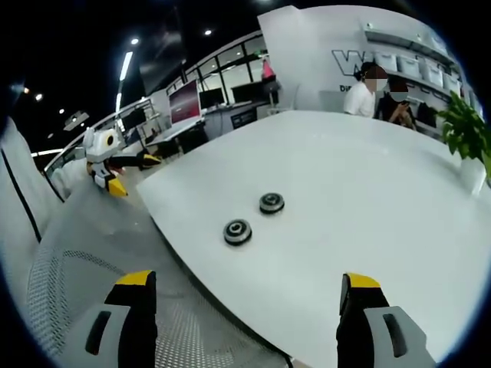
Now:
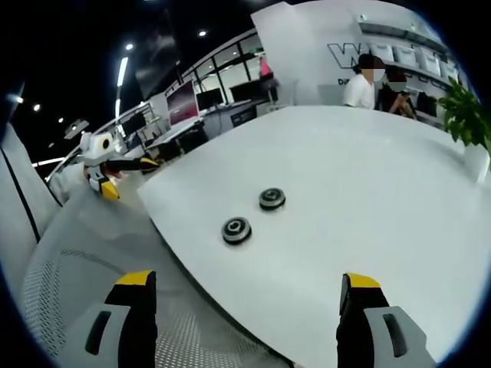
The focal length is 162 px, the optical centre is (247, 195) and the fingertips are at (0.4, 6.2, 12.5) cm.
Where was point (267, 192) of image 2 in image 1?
[267, 197]
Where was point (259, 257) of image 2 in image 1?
[259, 259]
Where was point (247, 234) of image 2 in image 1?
[248, 236]
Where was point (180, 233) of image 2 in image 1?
[181, 232]
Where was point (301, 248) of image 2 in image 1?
[298, 251]
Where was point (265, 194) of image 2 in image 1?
[266, 198]
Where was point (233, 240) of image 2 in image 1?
[234, 241]
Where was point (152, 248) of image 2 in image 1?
[152, 245]
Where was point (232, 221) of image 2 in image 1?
[234, 223]
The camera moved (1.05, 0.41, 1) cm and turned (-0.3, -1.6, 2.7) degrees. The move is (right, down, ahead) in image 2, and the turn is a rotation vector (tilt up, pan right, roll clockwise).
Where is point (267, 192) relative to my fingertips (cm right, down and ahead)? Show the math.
Same point in image 1: (267, 197)
Lens distortion: small
Corrected for the turn = (267, 197) rotated by (0.3, 1.6, -2.7) degrees = (272, 195)
Disparity in x = 272 - 267 = 5 px, too small to triangulate
Depth by eye ≈ 26.5 cm
Right of the camera = (x - centre x) * depth / focal length = (267 - 247) * 26.5 / 162 = 3.3 cm
Down from the camera = (y - centre y) * depth / focal length = (192 - 195) * 26.5 / 162 = -0.5 cm
From the fingertips = (right, down, depth) - fingertips = (3.3, -0.5, 26.5) - (0.4, 6.2, 12.5) = (2.9, -6.7, 14.0) cm
Would closing now pinch that exact spot? no
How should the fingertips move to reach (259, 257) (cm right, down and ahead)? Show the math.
Same point in image 1: (259, 259)
Lens distortion: small
Corrected for the turn = (259, 259) rotated by (0.3, 1.6, -2.7) degrees = (267, 257)
Disparity in x = 267 - 259 = 8 px, too small to triangulate
Depth by eye ≈ 19.5 cm
Right of the camera ≈ 1.5 cm
Down from the camera ≈ 8.0 cm
From the fingertips = (right, down, depth) - fingertips = (1.5, 8.0, 19.5) - (0.4, 6.2, 12.5) = (1.1, 1.8, 7.0) cm
Would closing now pinch that exact spot? no
